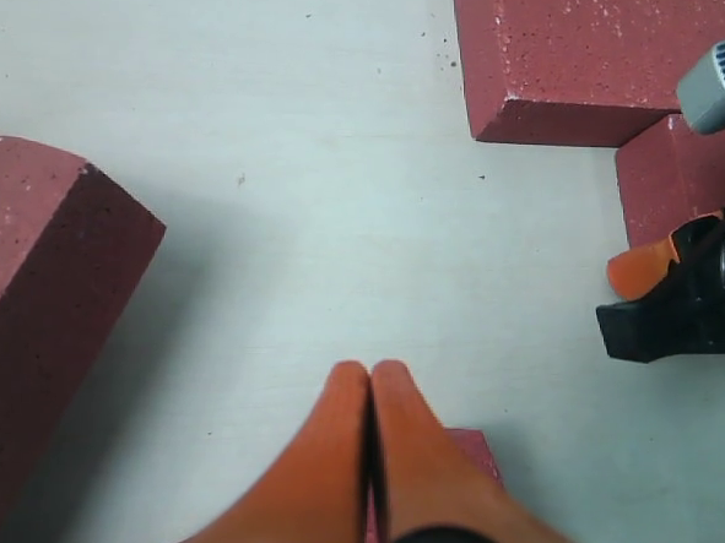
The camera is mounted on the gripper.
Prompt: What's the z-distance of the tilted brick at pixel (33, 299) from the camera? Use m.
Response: around 0.190 m

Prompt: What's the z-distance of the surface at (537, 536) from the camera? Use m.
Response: around 0.064 m

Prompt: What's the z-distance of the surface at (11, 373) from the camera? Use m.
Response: around 0.191 m

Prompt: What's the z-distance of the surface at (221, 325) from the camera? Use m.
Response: around 0.292 m

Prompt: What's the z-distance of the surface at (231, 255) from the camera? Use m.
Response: around 0.301 m

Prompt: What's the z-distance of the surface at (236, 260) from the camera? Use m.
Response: around 0.302 m

